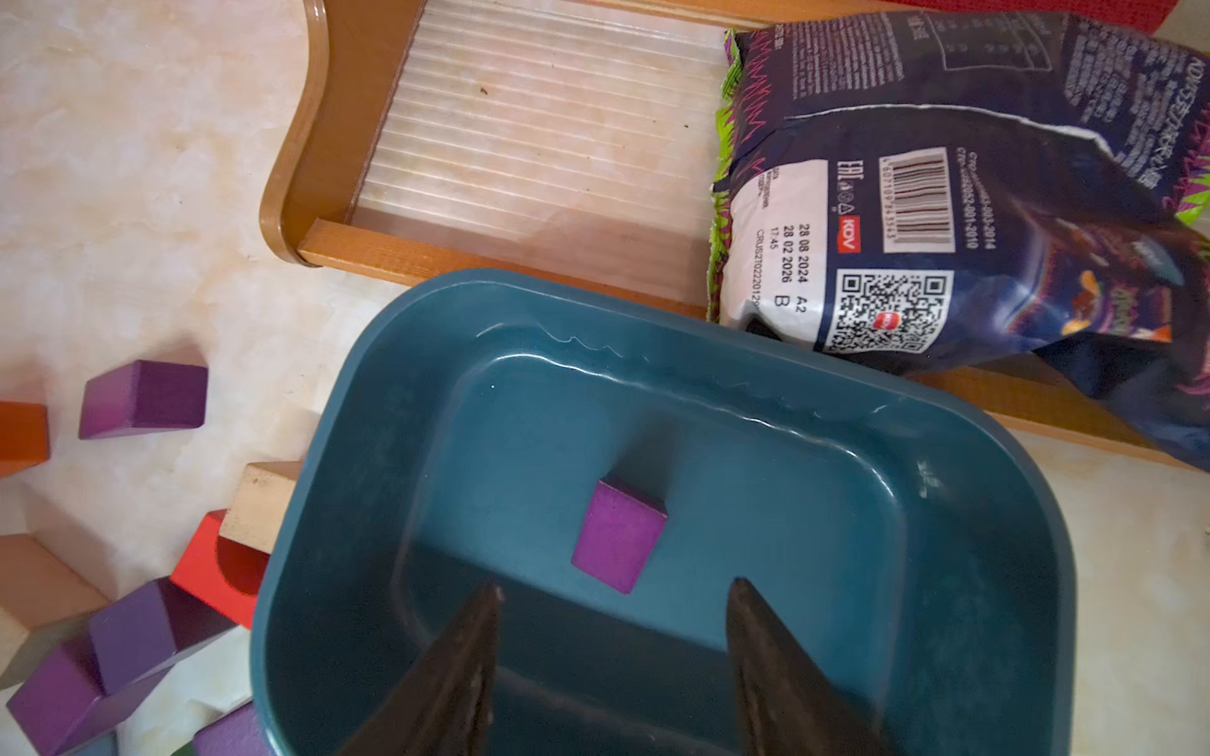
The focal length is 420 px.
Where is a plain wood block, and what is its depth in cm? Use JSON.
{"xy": [266, 486], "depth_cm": 17.8}
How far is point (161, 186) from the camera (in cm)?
23.9
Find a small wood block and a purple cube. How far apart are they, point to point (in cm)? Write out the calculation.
Small wood block: at (220, 568), depth ~ 17.5 cm
Purple cube: at (624, 523), depth ~ 16.4 cm
Offset in the image plane ~ 16.8 cm
Depth offset = 17.5 - 16.4 = 1.1 cm
Straight-line distance = sqrt(offset in the image plane**2 + depth offset**2) = sqrt(16.8**2 + 1.1**2) = 16.8 cm
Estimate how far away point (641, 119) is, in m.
0.23
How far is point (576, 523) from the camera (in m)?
0.20
